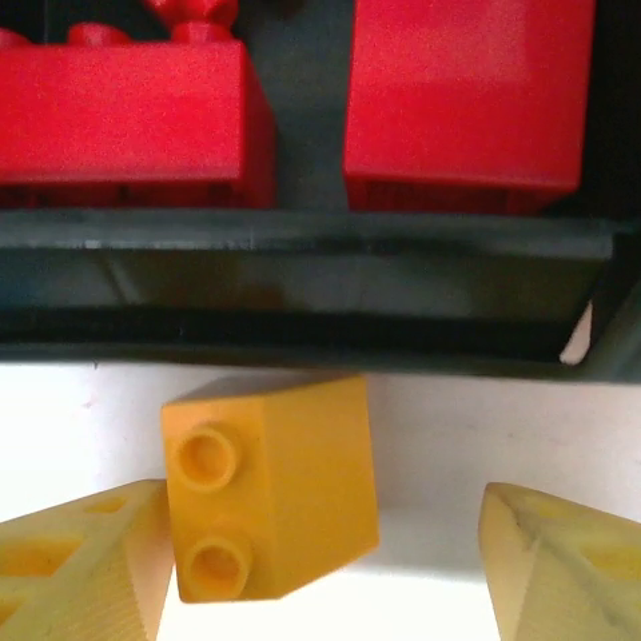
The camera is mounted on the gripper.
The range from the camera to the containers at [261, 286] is 66 mm.
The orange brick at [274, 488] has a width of 36 mm.
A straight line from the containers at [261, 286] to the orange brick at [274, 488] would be 32 mm long.
